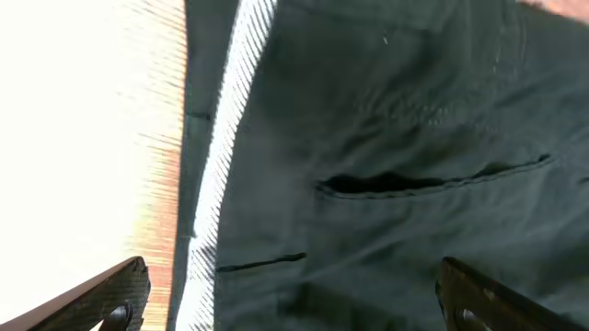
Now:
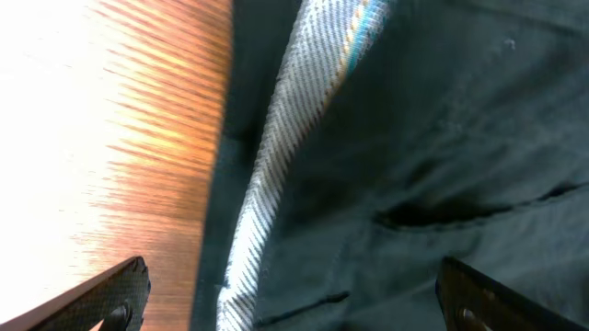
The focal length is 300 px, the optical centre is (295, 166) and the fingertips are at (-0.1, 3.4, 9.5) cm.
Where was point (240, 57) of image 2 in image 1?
[194, 54]
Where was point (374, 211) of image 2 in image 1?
[315, 180]
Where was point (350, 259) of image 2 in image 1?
[301, 223]
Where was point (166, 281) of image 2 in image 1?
[153, 237]
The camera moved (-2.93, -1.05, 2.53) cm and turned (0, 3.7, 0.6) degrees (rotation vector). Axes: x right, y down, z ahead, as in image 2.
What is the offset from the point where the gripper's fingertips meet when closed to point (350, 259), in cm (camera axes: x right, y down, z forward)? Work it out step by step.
Same point in image 1: (301, 223)
Lens distortion: small
With the camera's turn undone = (301, 223) rotated by (0, -3.7, -0.6) degrees = (282, 223)
Parallax in x = 282 - 350 = -68 px
Pixels from centre = 282 - 295 = -13 px
Depth = (focal length * move right - pixels from centre * move ahead) / parallax = (300 * (-2.93) - (-13) * 2.53) / (-68) = (-879 - (-32.89)) / (-68) = -846.11 / (-68) = 12.4 cm
Right of the camera = (x - centre x) * depth / focal length = (350 - 295) * 12.4 / 300 = 2.3 cm
Down from the camera = (y - centre y) * depth / focal length = (259 - 166) * 12.4 / 300 = 3.8 cm
From the fingertips = (right, down, depth) - fingertips = (2.3, 3.8, 12.4) - (-0.1, 3.4, 9.5) = (2.4, 0.4, 2.9) cm
Would closing now pinch that exact spot? no
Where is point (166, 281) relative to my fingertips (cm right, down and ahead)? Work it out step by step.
Same point in image 1: (153, 237)
Lens distortion: small
With the camera's turn undone = (153, 237) rotated by (0, -3.7, -0.6) degrees = (129, 241)
Parallax in y = 241 - 281 = -40 px
Pixels from centre = 241 - 166 = 75 px
Depth = (focal length * move down - pixels from centre * move ahead) / parallax = (300 * (-1.05) - 75 * 2.53) / (-40) = (-315 - 189.75) / (-40) = -504.75 / (-40) = 12.6 cm
Right of the camera = (x - centre x) * depth / focal length = (166 - 295) * 12.6 / 300 = -5.4 cm
Down from the camera = (y - centre y) * depth / focal length = (281 - 166) * 12.6 / 300 = 4.8 cm
From the fingertips = (right, down, depth) - fingertips = (-5.4, 4.8, 12.6) - (-0.1, 3.4, 9.5) = (-5.3, 1.4, 3.1) cm
Would closing now pinch that exact spot? no
